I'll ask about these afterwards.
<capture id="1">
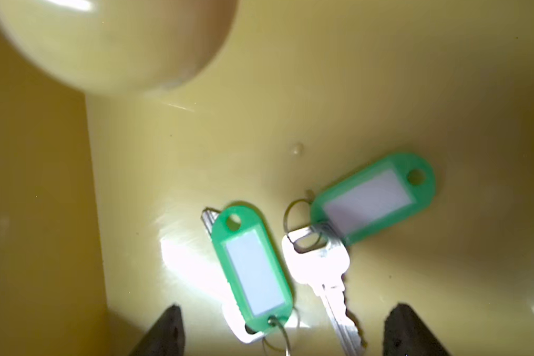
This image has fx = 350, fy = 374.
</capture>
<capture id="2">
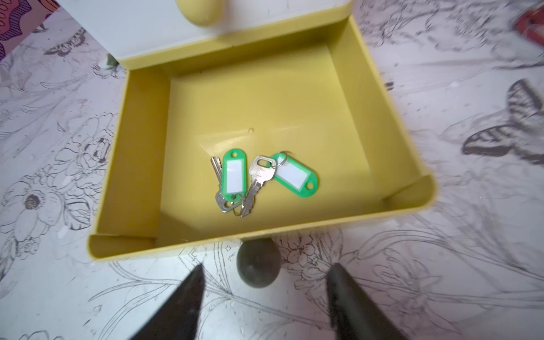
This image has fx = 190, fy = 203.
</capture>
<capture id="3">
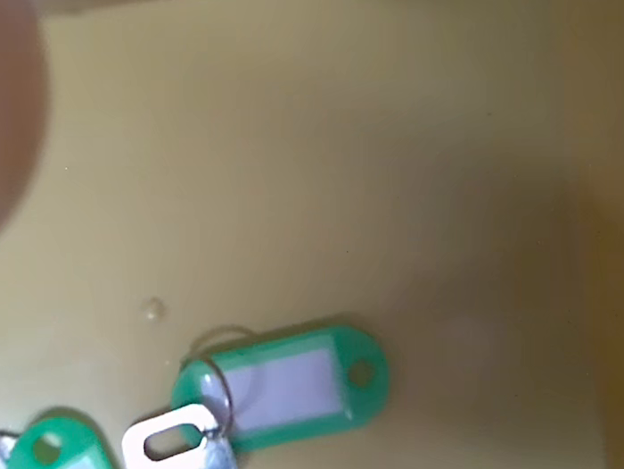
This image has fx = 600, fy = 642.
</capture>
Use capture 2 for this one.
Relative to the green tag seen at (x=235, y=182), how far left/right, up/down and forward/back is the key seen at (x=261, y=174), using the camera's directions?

2.3 centimetres right, 0.7 centimetres up and 0.0 centimetres forward

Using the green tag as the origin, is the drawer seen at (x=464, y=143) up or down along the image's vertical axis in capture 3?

up

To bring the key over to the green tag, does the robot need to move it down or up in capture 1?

up

